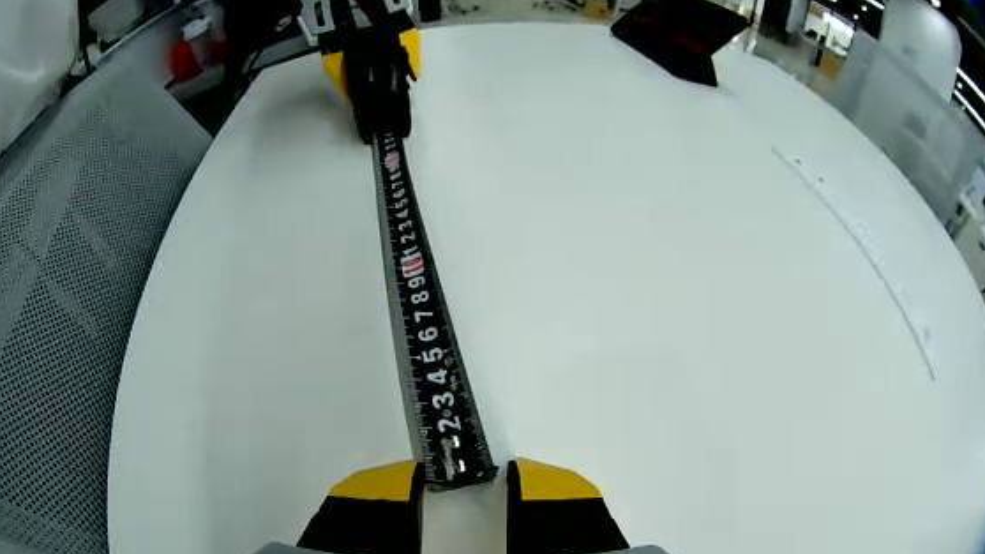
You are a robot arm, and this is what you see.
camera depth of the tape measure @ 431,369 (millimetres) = 146
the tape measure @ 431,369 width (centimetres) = 2.6
